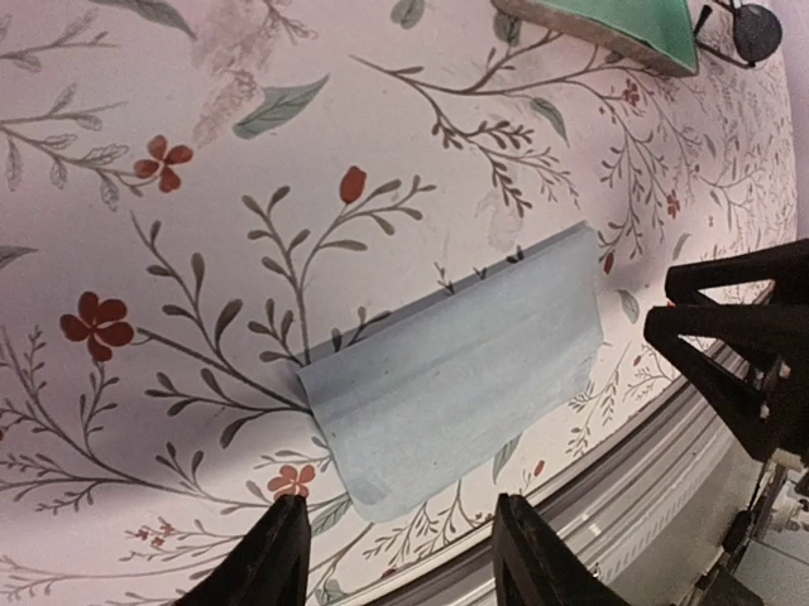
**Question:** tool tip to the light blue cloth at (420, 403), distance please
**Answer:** 56 millimetres.

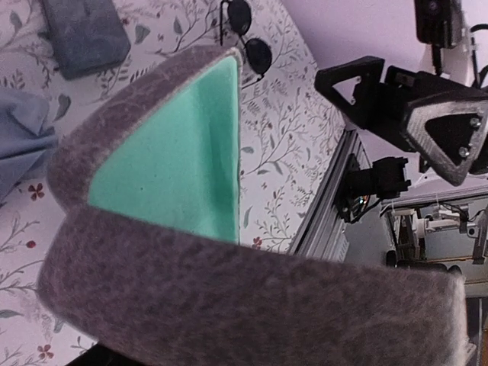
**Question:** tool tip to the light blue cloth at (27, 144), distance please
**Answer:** 195 millimetres.

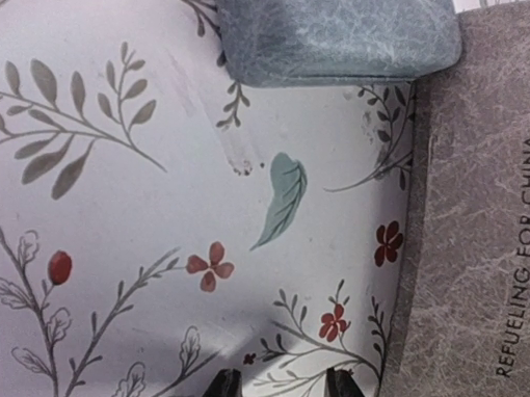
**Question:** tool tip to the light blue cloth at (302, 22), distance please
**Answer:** 92 millimetres.

